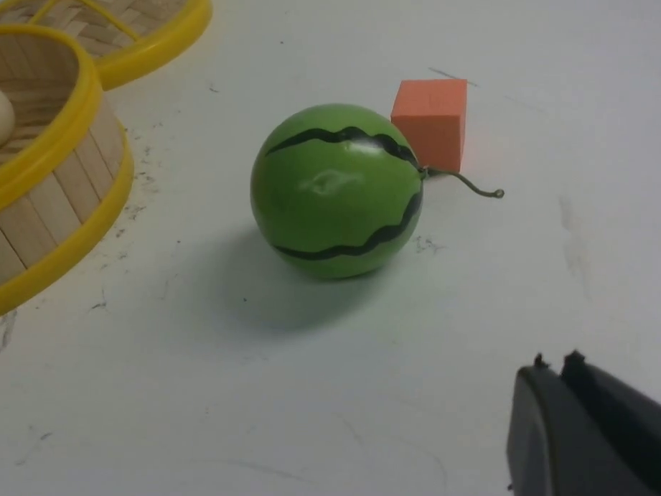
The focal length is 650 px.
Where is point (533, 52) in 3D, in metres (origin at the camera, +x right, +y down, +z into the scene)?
(0.129, -0.125, 0.425)

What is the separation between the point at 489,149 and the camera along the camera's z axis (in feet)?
1.197

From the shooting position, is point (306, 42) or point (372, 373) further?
point (306, 42)

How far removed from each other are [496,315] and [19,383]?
0.214m

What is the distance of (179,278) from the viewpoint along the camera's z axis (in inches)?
12.72

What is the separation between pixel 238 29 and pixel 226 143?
0.153 m

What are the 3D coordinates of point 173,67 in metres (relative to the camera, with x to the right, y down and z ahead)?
(-0.119, -0.137, 0.492)

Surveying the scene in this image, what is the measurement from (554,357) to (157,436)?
162 millimetres

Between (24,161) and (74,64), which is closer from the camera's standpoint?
(24,161)

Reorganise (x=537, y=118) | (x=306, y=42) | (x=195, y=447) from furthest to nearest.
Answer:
1. (x=306, y=42)
2. (x=537, y=118)
3. (x=195, y=447)

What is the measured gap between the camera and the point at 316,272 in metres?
0.291

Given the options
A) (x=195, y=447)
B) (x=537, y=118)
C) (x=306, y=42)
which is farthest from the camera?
(x=306, y=42)

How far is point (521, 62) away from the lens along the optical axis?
0.420 m

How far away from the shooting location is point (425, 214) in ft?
1.103

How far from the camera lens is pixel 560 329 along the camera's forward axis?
274 mm

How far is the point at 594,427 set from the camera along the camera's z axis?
3.63 inches

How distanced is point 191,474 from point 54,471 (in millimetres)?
57

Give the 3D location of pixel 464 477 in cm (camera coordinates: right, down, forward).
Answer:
(4.8, 8.2, 23.5)

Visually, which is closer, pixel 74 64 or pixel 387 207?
pixel 387 207

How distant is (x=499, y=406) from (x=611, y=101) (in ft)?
0.695

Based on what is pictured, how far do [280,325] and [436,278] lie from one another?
75mm

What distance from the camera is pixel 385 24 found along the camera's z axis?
487mm

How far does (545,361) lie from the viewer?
0.265 meters
